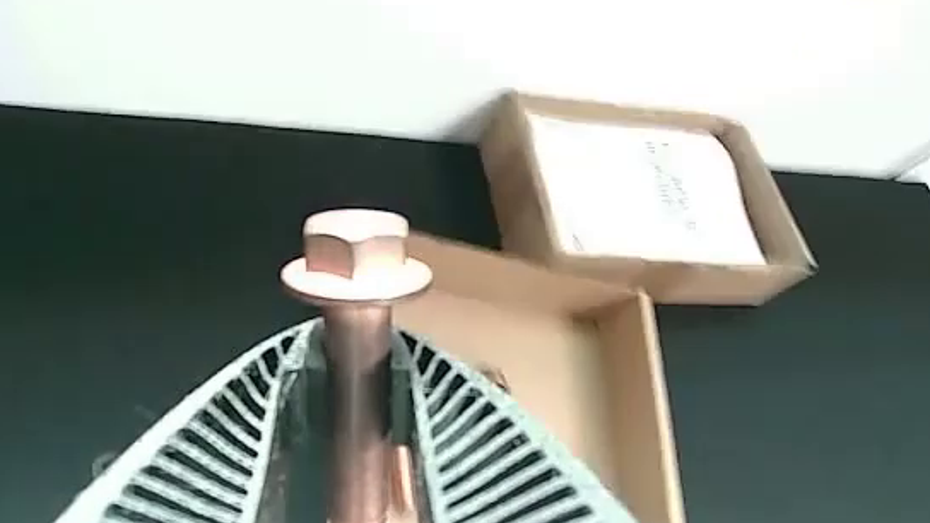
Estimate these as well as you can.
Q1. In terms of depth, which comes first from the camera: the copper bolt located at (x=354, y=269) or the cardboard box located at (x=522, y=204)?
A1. the copper bolt

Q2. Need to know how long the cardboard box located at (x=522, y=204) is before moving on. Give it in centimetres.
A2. It's about 19 cm long.

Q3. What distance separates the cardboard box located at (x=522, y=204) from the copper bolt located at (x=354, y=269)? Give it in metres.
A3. Around 0.32 m, point to point.

